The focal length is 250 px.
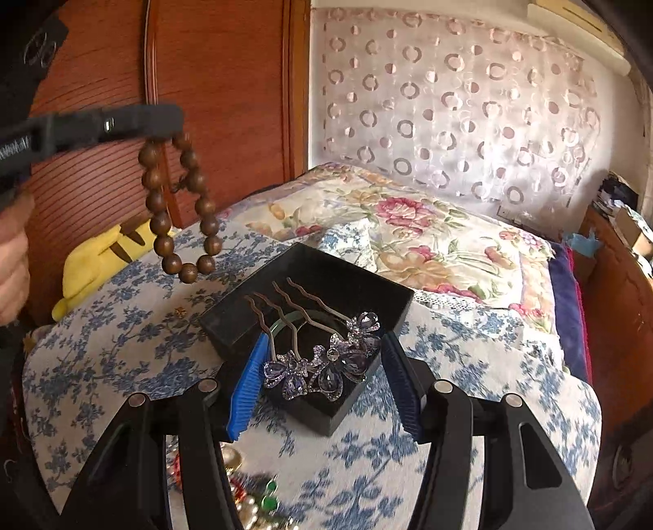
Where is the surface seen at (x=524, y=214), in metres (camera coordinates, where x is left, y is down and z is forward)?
(-1.506, -0.459, 1.423)

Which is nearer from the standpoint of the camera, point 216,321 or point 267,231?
point 216,321

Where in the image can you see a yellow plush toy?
[98, 257]

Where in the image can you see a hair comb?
(327, 359)

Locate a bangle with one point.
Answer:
[295, 315]

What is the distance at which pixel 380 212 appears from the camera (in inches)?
41.24

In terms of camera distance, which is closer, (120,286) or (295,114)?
(120,286)

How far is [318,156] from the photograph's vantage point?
2.185m

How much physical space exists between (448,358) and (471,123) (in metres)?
1.875

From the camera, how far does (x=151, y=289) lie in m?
0.280

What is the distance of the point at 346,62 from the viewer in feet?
4.897

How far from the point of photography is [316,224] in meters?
0.939

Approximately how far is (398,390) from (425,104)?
2014 millimetres

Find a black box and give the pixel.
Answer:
(327,281)

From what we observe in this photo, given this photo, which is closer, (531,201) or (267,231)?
(267,231)

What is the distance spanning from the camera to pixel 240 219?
0.821 m

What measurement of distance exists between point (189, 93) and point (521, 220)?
2168mm

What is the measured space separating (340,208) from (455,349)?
36.00 inches

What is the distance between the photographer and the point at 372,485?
131mm

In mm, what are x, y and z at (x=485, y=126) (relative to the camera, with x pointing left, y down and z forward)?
(-1146, -1060, 1289)

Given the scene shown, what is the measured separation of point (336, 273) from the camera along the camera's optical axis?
23.2cm
